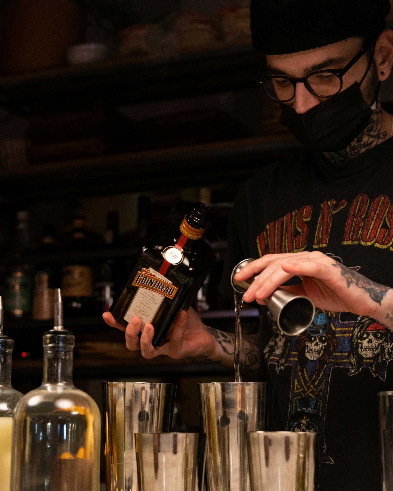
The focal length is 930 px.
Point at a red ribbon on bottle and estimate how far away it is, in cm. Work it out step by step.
Pixel: (176, 246)
Edges: (160, 274), (185, 236)
Apparent size = sqrt((185 - 160)^2 + (274 - 236)^2) = 45 px
True size: about 6.5 cm
Depth = focal length * true size / apparent size = 930 * 6.5 / 45 = 134.3 cm
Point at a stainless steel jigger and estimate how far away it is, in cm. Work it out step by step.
Pixel: (281, 305)
Edges: (233, 270), (310, 324)
Apparent size = sqrt((310 - 233)^2 + (324 - 270)^2) = 94 px
True size: about 10.9 cm
Depth = focal length * true size / apparent size = 930 * 10.9 / 94 = 107.8 cm
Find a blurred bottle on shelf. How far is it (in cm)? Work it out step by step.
Pixel: (19, 271)
Edges: (16, 318), (22, 210)
Apparent size = sqrt((22 - 16)^2 + (318 - 210)^2) = 108 px
True size: about 28.4 cm
Depth = focal length * true size / apparent size = 930 * 28.4 / 108 = 244.6 cm
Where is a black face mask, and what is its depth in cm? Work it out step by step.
Pixel: (330, 120)
Edges: (292, 131), (371, 109)
Apparent size = sqrt((371 - 292)^2 + (131 - 109)^2) = 82 px
True size: about 13.1 cm
Depth = focal length * true size / apparent size = 930 * 13.1 / 82 = 148.6 cm
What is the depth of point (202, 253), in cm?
137.3
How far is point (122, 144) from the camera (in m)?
2.437
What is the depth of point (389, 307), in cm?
121.3
